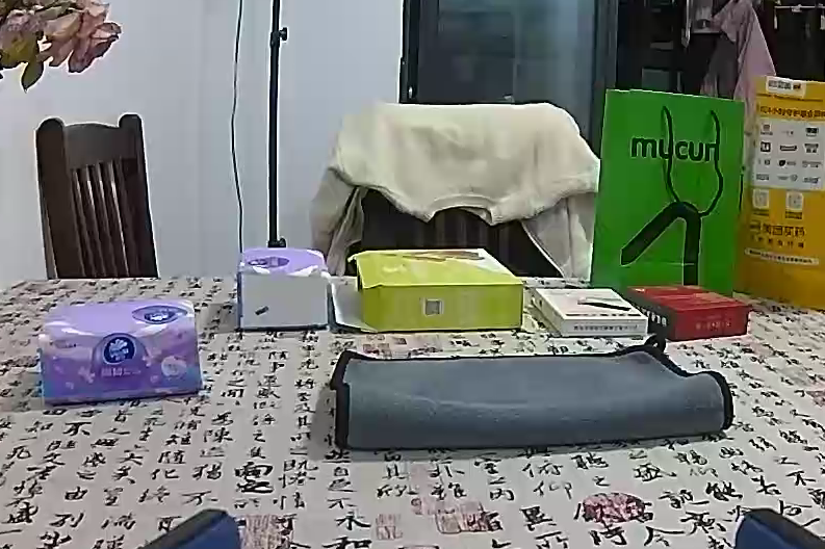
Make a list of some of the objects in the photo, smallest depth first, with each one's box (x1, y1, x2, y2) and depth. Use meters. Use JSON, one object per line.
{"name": "purple tissue pack", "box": [38, 299, 202, 403], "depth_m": 0.554}
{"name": "folded gray cloth", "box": [332, 341, 732, 450], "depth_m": 0.564}
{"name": "yellow green box", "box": [353, 249, 524, 332], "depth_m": 0.805}
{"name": "red box", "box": [622, 286, 750, 341], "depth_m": 0.808}
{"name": "white book", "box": [530, 284, 649, 338], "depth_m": 0.828}
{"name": "green paper bag", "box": [592, 89, 744, 293], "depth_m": 0.947}
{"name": "wooden chair", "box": [36, 114, 158, 279], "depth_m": 1.208}
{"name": "wooden chair", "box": [352, 189, 559, 278], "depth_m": 1.718}

